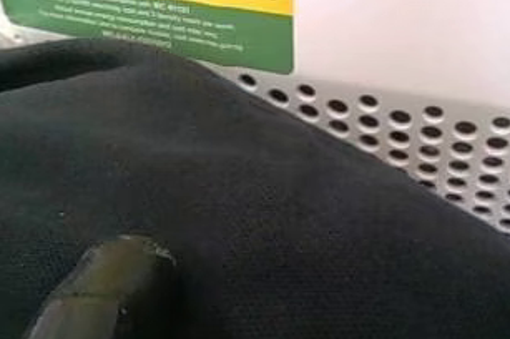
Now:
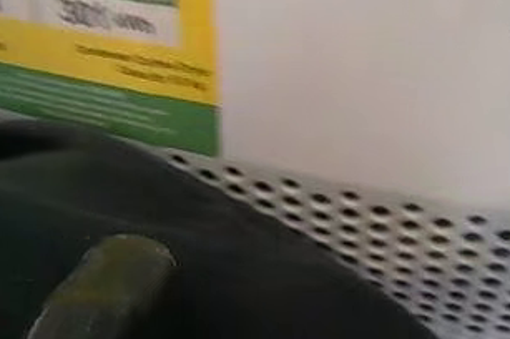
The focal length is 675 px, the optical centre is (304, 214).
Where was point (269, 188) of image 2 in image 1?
[345, 107]
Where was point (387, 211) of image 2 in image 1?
[473, 128]
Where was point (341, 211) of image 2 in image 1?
[422, 130]
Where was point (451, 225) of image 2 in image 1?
out of view
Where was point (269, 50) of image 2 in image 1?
out of view
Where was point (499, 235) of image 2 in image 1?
out of view
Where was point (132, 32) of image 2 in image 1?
out of view
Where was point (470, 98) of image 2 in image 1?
out of view
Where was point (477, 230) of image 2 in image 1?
out of view
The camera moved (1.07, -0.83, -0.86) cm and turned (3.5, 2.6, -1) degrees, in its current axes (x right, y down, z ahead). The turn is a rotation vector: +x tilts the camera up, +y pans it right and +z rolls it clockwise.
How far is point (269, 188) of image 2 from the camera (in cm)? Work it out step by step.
Same point in image 1: (345, 107)
Lens distortion: small
Without the rotation = (345, 107) rotated by (-3.5, -2.6, 1) degrees = (316, 150)
Parallax in x = 316 − 269 = 47 px
Pixels from centre = 316 − 304 = 12 px
Depth = (focal length × move right − pixels from centre × move ahead) ÷ parallax = (675 × 1.07 − 12 × (-0.86)) ÷ 47 = (722.25 − (-10.32)) ÷ 47 = 732.57 ÷ 47 = 15.6 cm
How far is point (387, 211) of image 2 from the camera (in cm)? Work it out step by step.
Same point in image 1: (473, 128)
Lens distortion: small
Without the rotation = (473, 128) rotated by (-3.5, -2.6, 1) degrees = (441, 173)
Parallax in x = 441 − 387 = 54 px
Pixels from centre = 441 − 304 = 137 px
Depth = (focal length × move right − pixels from centre × move ahead) ÷ parallax = (675 × 1.07 − 137 × (-0.86)) ÷ 54 = (722.25 − (-117.82)) ÷ 54 = 840.07 ÷ 54 = 15.6 cm
